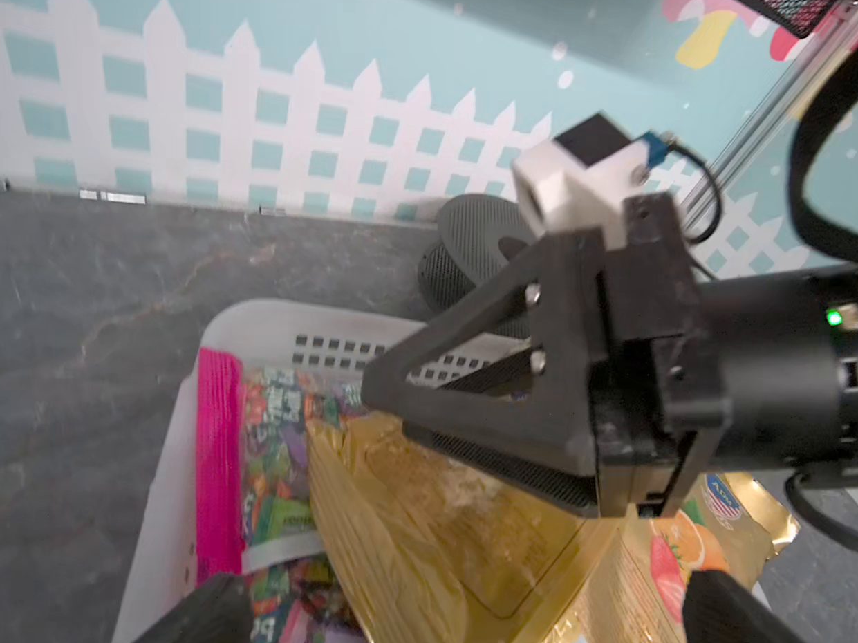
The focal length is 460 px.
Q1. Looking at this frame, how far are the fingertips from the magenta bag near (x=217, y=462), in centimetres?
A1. around 16.3 cm

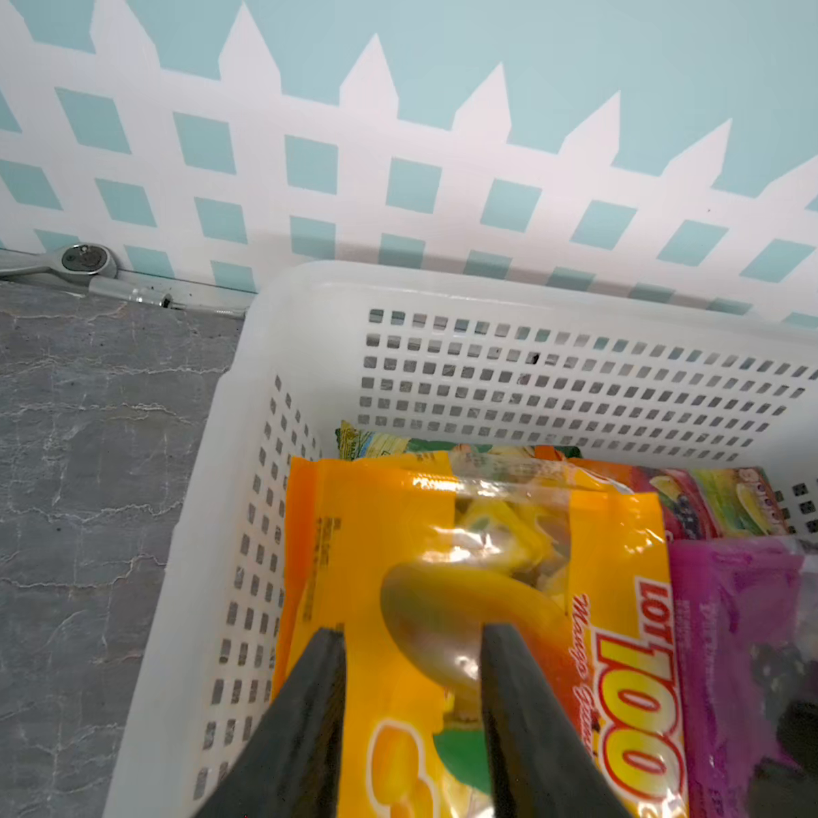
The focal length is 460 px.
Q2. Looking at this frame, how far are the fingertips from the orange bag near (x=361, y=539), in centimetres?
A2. around 8.0 cm

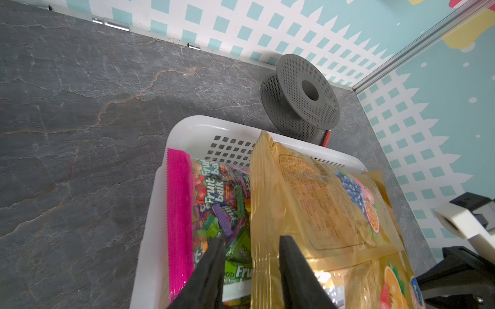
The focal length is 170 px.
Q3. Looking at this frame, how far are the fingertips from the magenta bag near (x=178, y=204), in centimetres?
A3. around 7.7 cm

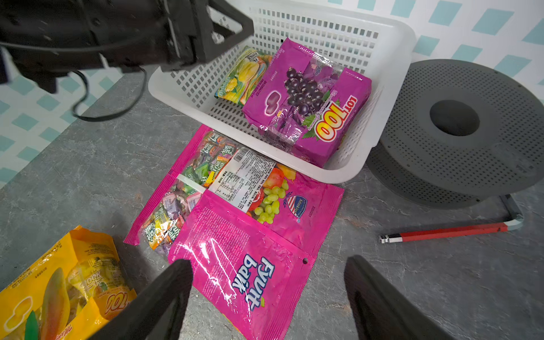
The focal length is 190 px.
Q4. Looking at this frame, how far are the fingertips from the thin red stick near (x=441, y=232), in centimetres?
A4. around 28.1 cm

